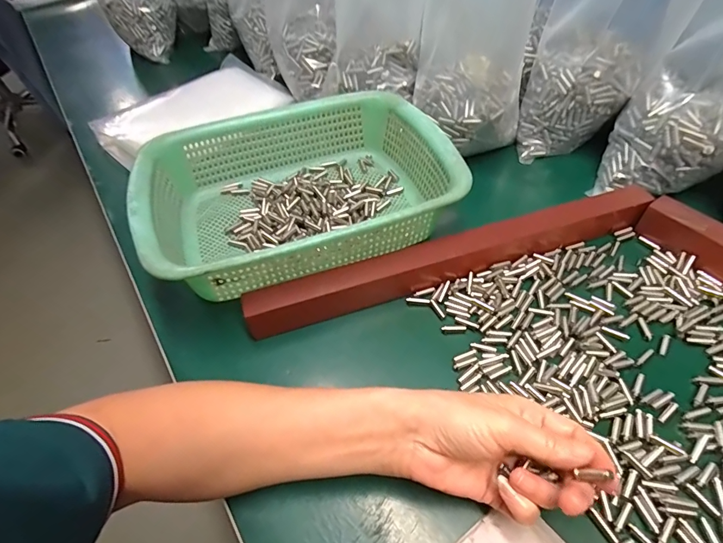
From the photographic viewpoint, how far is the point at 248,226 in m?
0.437

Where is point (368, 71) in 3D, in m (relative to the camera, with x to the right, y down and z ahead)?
(0.009, -0.238, 0.482)

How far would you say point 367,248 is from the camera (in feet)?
1.227

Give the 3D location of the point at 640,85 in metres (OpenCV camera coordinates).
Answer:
(0.292, -0.195, 0.424)

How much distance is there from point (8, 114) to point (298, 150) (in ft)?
5.529

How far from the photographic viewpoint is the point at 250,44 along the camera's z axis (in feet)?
2.083

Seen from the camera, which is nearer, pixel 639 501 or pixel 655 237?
pixel 639 501

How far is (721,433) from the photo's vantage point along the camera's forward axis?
0.922ft

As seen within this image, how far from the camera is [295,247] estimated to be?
31.5 cm

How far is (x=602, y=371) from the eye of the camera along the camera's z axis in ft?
1.039

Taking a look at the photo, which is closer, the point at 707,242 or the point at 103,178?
the point at 707,242

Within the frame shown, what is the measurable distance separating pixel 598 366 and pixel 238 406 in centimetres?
27.3

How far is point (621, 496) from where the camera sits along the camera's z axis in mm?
263

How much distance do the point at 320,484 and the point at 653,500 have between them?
216 millimetres

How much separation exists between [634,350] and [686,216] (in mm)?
147

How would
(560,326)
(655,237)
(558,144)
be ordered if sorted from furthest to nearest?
(558,144) → (655,237) → (560,326)

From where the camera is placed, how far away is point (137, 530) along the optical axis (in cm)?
37.8

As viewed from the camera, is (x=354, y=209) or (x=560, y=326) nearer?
(x=560, y=326)

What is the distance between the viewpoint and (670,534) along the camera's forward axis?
24.8cm

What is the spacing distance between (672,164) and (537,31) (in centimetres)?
22.0

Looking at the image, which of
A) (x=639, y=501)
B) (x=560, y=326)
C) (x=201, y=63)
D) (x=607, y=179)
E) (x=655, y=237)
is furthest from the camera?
(x=201, y=63)

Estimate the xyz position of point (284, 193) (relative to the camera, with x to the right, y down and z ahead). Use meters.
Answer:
(-0.087, -0.087, 0.457)

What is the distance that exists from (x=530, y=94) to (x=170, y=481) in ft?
1.720
